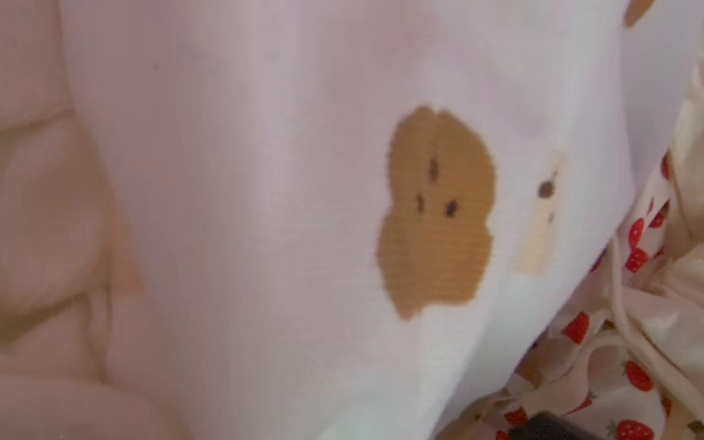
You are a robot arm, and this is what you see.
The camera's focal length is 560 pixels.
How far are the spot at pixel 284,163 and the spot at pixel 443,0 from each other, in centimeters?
roughly 4.0 centimeters

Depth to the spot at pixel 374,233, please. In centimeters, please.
Roughly 9.1 centimeters from the viewpoint.

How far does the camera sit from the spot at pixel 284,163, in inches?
Approximately 3.2 inches.

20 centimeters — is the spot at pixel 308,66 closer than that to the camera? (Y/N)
Y

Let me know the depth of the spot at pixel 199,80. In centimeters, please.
About 7.4 centimeters.

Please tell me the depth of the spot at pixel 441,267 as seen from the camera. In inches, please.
Close to 4.0 inches.

